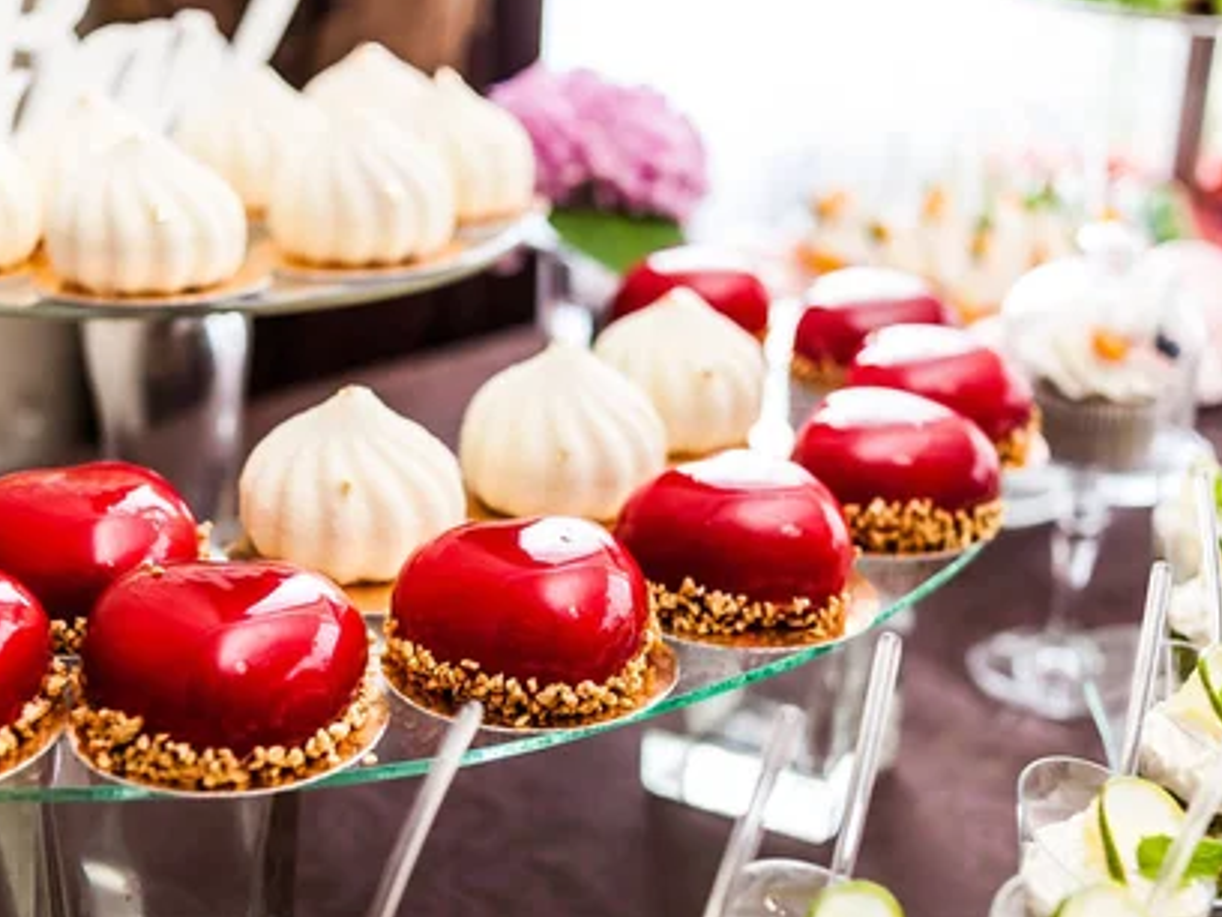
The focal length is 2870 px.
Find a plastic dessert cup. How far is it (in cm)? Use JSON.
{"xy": [1088, 843], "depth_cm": 68.9}
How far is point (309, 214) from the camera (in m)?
0.88
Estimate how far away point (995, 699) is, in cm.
95.6
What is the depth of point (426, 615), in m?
0.69
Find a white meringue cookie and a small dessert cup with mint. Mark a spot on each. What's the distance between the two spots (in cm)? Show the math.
White meringue cookie: at (348, 489), depth ≈ 73.7 cm
Small dessert cup with mint: at (1199, 744), depth ≈ 71.9 cm
Gap in the image plane ≈ 22.4 cm
Depth gap = 73.7 − 71.9 = 1.8 cm
Distance = √(gap in the image plane² + depth gap²) = √(22.4² + 1.8²) = 22.5 cm
